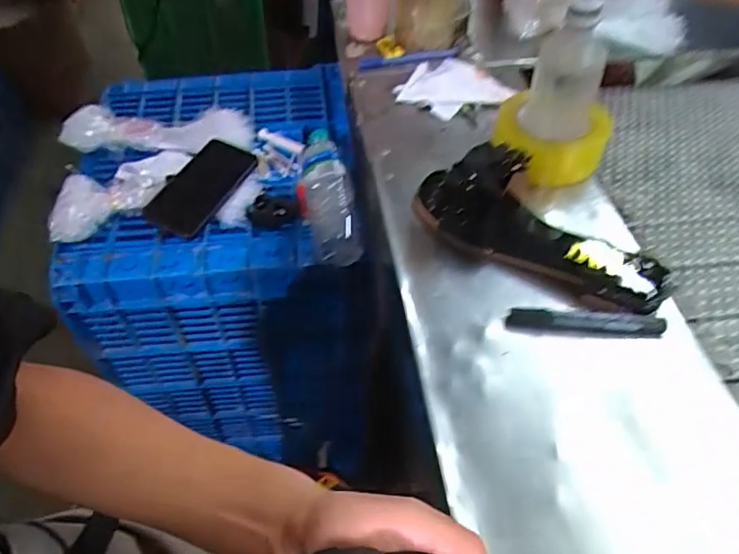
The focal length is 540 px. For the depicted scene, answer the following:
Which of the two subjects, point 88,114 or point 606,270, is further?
point 88,114

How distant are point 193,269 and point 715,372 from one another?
56.9 centimetres

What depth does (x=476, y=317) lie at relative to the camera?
0.488 meters

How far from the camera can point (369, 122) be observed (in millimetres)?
679

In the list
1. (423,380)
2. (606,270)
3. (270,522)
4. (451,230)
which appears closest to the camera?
(270,522)

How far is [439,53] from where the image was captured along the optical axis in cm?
77.9

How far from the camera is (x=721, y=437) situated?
0.433 meters

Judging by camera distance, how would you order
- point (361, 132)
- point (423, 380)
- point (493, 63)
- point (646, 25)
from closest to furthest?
point (423, 380) → point (361, 132) → point (493, 63) → point (646, 25)

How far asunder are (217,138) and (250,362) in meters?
0.348

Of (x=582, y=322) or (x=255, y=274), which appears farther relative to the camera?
(x=255, y=274)

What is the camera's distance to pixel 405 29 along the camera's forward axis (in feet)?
2.605

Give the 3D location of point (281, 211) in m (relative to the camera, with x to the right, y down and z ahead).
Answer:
(-0.115, -0.085, 0.704)

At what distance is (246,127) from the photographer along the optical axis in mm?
826

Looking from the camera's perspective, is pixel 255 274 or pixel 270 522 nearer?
pixel 270 522

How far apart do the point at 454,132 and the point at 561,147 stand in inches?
6.31

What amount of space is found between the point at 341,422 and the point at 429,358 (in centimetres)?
54.8

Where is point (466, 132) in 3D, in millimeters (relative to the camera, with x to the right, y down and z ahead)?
(124, -185, 688)

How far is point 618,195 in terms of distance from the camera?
25.43 inches

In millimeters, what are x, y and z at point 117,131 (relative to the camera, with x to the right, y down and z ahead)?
(-362, -209, 774)

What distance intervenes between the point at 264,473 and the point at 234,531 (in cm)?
3.6

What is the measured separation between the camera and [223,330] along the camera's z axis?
764 millimetres

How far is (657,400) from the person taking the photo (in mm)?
444

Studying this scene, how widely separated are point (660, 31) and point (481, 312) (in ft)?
2.210
